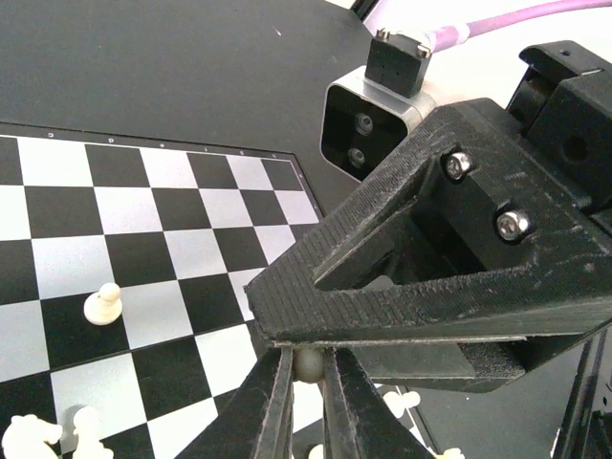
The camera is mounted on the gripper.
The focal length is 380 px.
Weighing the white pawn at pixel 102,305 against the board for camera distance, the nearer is the white pawn.
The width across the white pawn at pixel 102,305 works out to 1.6 centimetres.
